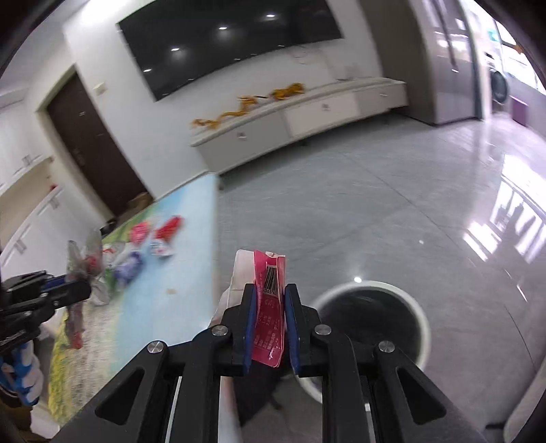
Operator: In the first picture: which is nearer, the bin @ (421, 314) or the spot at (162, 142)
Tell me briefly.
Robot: The bin @ (421, 314) sits closer.
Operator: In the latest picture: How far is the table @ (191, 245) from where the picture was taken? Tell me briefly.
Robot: I'd estimate 31.2 centimeters.
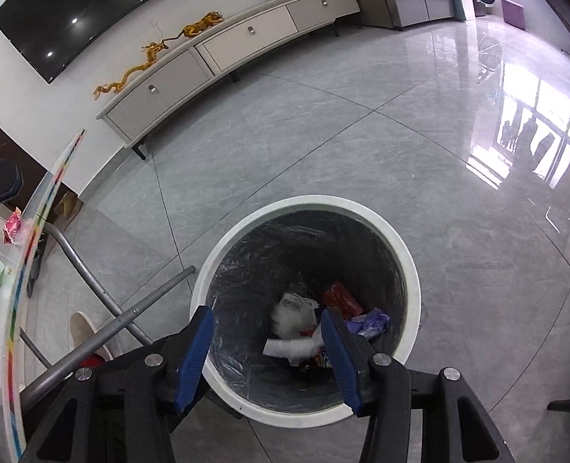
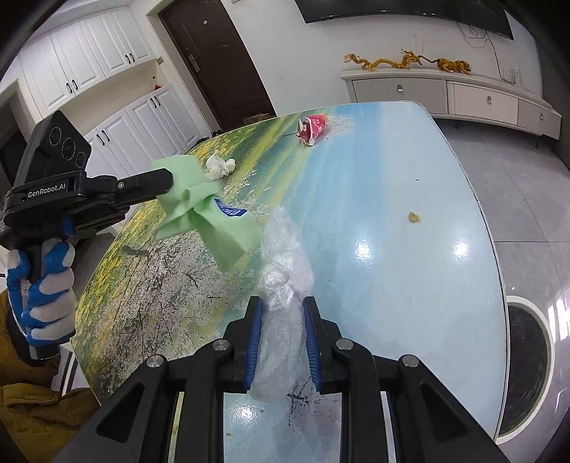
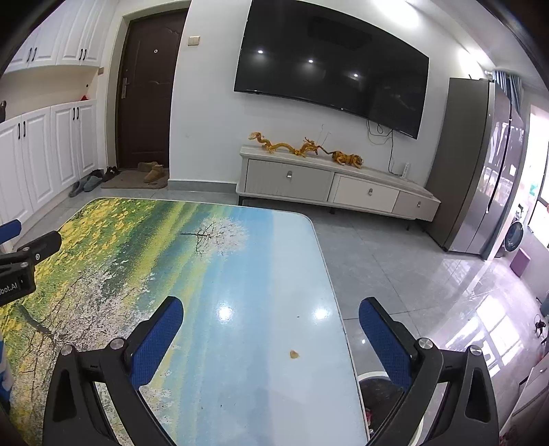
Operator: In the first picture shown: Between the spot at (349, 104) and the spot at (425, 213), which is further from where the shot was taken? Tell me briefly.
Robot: The spot at (349, 104), by depth.
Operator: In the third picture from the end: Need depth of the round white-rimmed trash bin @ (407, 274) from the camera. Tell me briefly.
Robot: Roughly 21.2 centimeters from the viewpoint.
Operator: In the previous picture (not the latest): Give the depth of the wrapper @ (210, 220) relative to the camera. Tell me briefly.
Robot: Looks like 15.2 centimeters.
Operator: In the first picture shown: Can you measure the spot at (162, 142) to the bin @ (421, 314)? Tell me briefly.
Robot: My estimate is 179.7 centimeters.
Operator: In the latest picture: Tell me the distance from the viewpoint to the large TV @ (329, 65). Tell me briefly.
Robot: 107.3 centimeters from the camera.
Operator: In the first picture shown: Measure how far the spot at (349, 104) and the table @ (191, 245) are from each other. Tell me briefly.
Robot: Estimated: 154.4 centimeters.
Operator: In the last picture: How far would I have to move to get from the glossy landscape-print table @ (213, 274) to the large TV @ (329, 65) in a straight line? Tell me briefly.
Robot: My estimate is 158.1 centimeters.
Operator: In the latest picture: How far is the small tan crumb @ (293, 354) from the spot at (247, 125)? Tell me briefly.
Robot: It comes to 152.0 centimeters.
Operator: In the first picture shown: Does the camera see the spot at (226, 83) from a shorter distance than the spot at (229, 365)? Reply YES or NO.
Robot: NO.
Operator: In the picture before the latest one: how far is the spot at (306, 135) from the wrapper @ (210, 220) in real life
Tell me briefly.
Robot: They're about 20.8 centimeters apart.
